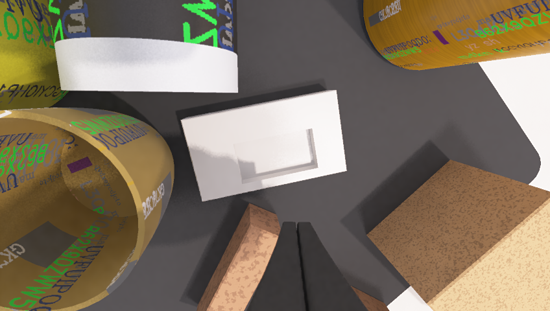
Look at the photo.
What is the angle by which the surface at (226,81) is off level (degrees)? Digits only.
63

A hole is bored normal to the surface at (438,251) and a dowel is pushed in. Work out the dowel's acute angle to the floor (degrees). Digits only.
0

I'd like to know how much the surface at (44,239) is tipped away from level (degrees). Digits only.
86

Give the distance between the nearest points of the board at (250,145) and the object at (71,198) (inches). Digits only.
0.4

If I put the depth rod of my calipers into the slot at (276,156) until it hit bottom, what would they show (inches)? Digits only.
0.3

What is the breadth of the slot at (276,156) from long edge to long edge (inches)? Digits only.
0.9

